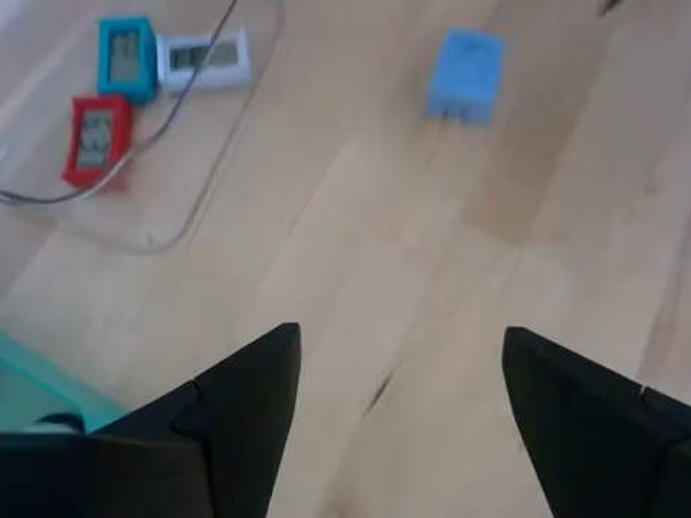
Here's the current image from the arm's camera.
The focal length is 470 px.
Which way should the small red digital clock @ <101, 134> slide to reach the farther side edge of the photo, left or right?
Right
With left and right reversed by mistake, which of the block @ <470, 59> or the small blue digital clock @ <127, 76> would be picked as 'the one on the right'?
The small blue digital clock
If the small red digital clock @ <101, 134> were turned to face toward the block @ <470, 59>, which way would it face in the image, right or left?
Right
